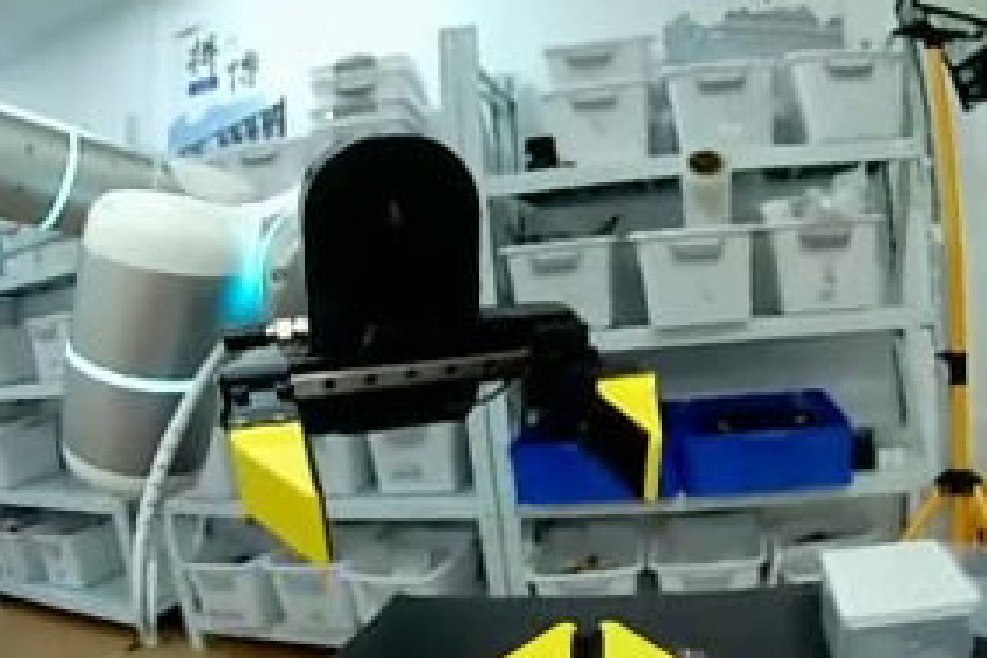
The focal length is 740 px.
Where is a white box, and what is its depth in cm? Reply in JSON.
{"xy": [691, 264], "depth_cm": 169.7}
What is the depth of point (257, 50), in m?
2.469
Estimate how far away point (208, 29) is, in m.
2.497
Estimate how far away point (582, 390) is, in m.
0.237
